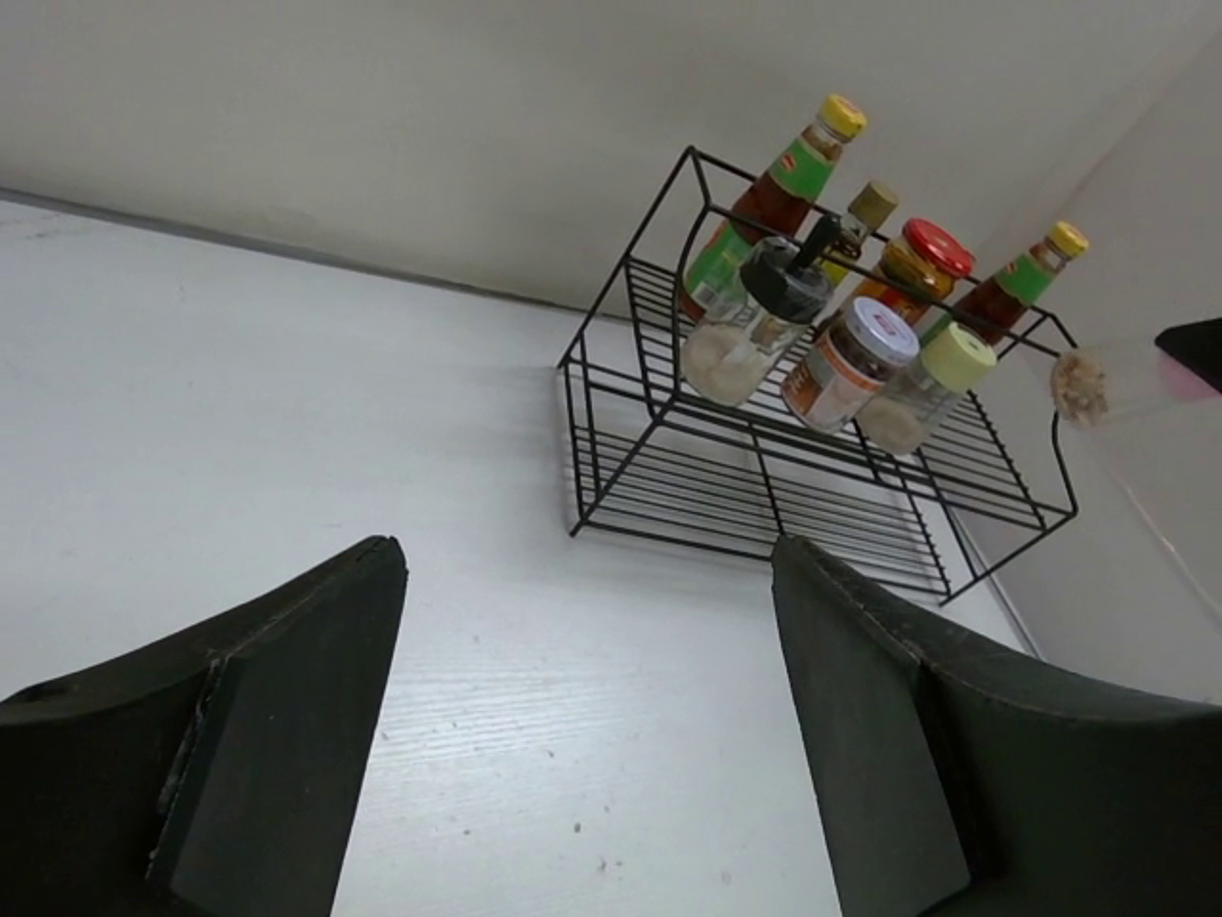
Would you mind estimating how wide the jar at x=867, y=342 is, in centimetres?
5.8
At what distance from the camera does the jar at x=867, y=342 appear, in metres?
0.530
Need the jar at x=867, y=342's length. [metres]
0.101
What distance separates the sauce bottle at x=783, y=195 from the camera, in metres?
0.527
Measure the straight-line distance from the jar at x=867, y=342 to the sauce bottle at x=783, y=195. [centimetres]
12.0
